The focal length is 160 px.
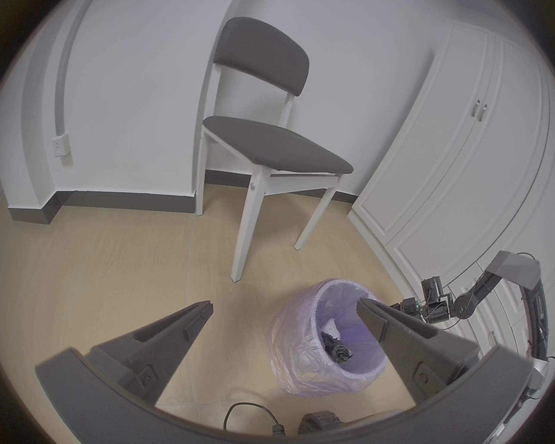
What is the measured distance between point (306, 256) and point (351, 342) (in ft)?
1.40

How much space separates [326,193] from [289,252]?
1.023 ft

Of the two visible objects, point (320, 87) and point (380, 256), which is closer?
point (320, 87)

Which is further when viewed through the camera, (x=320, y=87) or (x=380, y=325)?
(x=320, y=87)

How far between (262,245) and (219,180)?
50.6cm

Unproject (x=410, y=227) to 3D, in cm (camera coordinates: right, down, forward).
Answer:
(73.8, 2.4, 69.6)

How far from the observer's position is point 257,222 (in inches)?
30.63

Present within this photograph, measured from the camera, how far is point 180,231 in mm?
580

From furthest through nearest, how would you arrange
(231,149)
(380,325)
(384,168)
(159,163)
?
1. (384,168)
2. (159,163)
3. (231,149)
4. (380,325)

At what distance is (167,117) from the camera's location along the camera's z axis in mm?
398

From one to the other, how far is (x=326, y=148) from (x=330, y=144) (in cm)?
3.9

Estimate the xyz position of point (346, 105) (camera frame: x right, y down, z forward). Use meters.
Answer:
(0.412, -0.705, 0.758)

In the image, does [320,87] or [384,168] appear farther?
[384,168]

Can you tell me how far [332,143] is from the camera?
0.93m

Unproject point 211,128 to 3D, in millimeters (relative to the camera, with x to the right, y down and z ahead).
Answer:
(-175, -247, 358)

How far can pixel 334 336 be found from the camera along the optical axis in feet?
1.08

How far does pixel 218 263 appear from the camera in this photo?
0.54 metres

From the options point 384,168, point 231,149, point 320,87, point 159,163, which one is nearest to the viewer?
point 231,149

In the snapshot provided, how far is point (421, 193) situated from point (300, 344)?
92.3cm

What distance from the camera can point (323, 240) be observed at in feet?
2.76

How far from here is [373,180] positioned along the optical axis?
933mm

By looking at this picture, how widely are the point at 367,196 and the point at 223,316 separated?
107.5cm

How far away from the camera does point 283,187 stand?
33.7cm
